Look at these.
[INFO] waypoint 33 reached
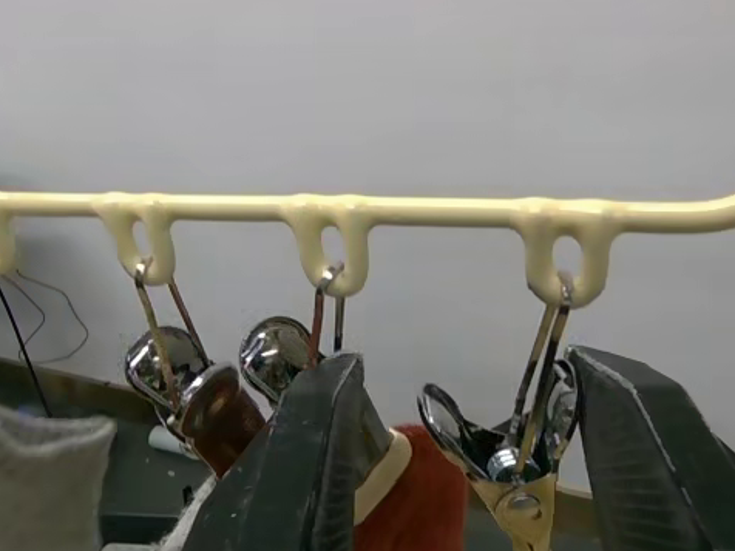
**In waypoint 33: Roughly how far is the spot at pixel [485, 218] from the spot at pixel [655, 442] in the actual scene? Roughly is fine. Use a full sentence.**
Measured in 3D, the distance from the spot at pixel [485, 218] to the spot at pixel [655, 442] is 52 mm.

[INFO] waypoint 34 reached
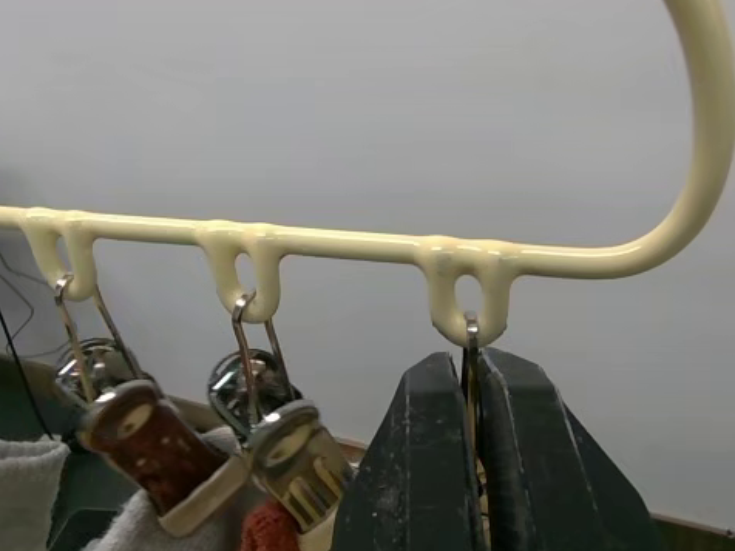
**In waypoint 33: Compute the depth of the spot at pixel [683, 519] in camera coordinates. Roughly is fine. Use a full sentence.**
The spot at pixel [683, 519] lies at roughly 61 mm from the camera.

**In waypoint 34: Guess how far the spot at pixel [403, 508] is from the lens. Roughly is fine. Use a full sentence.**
The camera is separated from the spot at pixel [403, 508] by 62 mm.

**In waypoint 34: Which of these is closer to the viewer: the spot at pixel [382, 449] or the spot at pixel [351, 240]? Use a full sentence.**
Comparing the spot at pixel [382, 449] and the spot at pixel [351, 240], the smaller distance from the camera belongs to the spot at pixel [382, 449].

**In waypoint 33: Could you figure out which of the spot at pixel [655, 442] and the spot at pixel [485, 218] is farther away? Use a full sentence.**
Of the spot at pixel [655, 442] and the spot at pixel [485, 218], the one sitting further away is the spot at pixel [485, 218].

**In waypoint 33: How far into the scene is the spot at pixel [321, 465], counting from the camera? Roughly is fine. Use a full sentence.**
The depth of the spot at pixel [321, 465] is 69 mm.

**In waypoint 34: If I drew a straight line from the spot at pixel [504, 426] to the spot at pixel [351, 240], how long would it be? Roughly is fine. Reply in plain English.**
Straight-line distance, the spot at pixel [504, 426] to the spot at pixel [351, 240]: 53 mm.

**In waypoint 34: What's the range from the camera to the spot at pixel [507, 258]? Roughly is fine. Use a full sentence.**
The camera depth at the spot at pixel [507, 258] is 104 mm.

